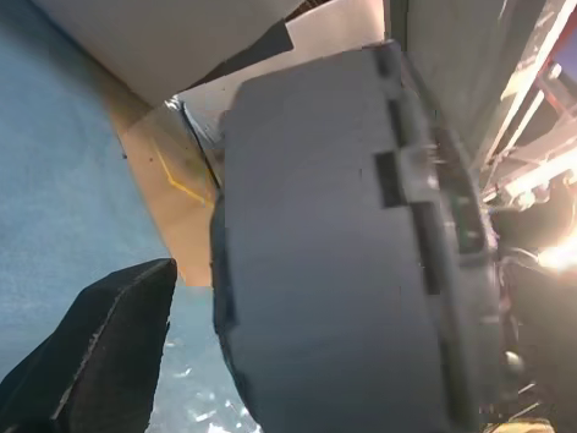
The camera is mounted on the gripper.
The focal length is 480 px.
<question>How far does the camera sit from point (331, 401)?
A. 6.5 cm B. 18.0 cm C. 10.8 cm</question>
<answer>A</answer>
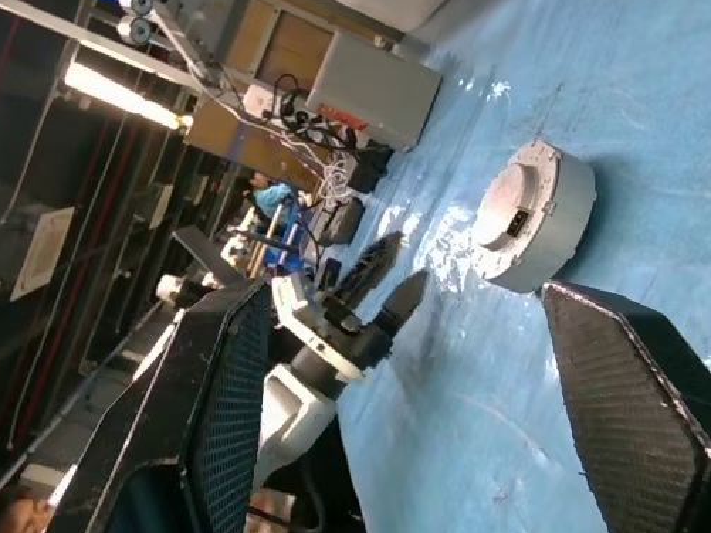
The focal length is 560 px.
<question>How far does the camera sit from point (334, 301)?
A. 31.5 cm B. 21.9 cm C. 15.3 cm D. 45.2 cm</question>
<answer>D</answer>
